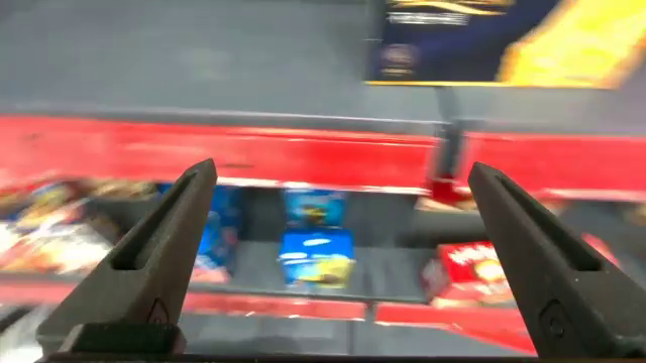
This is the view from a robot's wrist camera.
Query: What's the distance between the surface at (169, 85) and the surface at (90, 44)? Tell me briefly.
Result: 85 millimetres or so.
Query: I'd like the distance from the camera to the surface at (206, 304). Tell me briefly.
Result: The surface at (206, 304) sits about 550 millimetres away.
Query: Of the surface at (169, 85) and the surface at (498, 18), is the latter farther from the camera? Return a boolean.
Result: False
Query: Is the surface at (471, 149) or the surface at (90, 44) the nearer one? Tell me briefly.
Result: the surface at (471, 149)
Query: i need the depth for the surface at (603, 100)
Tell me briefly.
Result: The surface at (603, 100) sits about 212 millimetres away.
